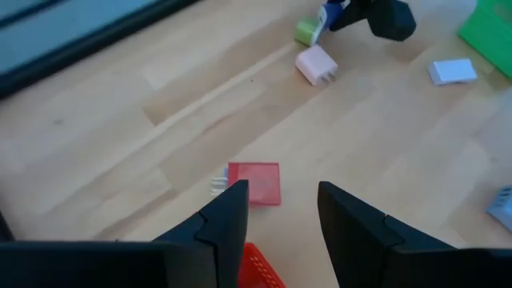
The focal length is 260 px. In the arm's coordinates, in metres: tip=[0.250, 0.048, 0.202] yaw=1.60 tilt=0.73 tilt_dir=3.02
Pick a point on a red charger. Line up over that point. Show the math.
Red charger: pixel (255, 183)
Spot straight below the gripper: (244, 227)
Gap right in the image ≈ 0.007 m
Gap up in the image ≈ 0.040 m
Image right, in the arm's axes = (cos(yaw), sin(yaw)) = (cos(1.60), sin(1.60)) = (-0.029, 1.000)
Image up, in the arm's axes = (-sin(yaw), cos(yaw)) = (-1.000, -0.029)
Move = gap right * image right + gap up * image up = 0.007 * (-0.029, 1.000) + 0.040 * (-1.000, -0.029) = (-0.040, 0.006) m
Goal = tip + move = (0.250, 0.048) + (-0.040, 0.006) = (0.210, 0.054) m
Distance to move = sqrt((-0.040)^2 + 0.006^2) = 0.040 m
Lined up before the move (within 0.02 m)? 0.040 >= 0.02, so no
